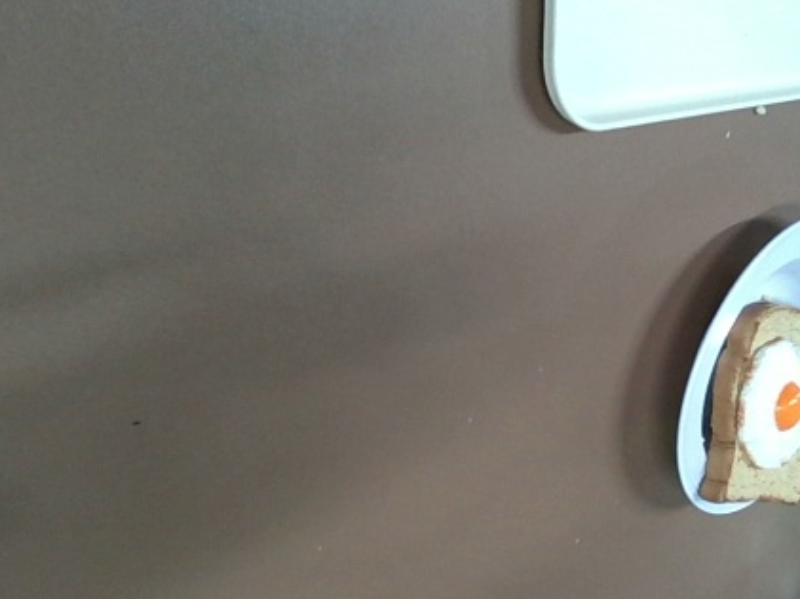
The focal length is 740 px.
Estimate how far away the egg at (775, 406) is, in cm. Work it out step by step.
True size ≈ 9.1 cm
Opposite edges: (766, 469), (785, 339)
Apparent size = sqrt((785 - 766)^2 + (469 - 339)^2) = 131 px
Distance from the camera = focal length * true size / apparent size = 740 * 9.1 / 131 = 51.4 cm
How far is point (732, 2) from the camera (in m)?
0.387
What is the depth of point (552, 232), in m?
0.368
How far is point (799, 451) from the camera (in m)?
0.539
